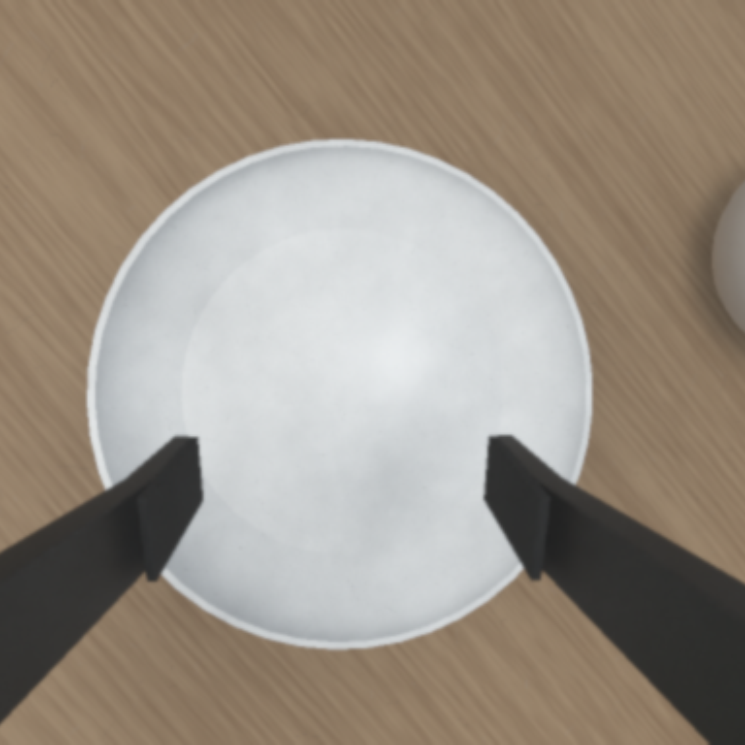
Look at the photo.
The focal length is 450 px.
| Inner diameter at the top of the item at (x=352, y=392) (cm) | 21.3 cm |
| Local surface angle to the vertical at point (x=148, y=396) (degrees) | 61° |
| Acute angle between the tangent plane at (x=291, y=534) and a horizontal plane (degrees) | 1° |
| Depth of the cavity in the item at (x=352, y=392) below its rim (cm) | 2.3 cm |
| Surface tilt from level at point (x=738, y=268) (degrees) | 81° |
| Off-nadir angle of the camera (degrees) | 10° |
